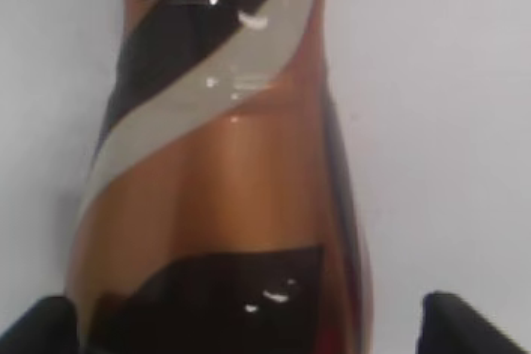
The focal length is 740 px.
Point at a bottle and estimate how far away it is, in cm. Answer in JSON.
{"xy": [220, 289], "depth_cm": 11.4}
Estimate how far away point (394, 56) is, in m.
0.16
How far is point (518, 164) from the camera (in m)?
0.16
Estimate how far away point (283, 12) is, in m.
0.12
